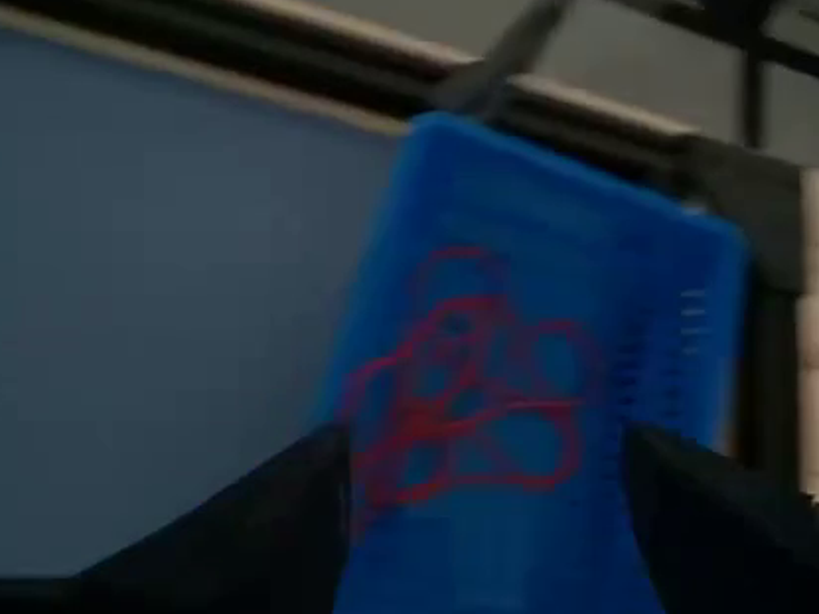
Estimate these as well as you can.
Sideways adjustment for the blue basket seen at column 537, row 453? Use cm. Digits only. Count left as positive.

-2.7

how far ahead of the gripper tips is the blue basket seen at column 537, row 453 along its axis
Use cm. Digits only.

11.0

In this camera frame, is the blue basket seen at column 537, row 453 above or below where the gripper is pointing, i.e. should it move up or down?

down

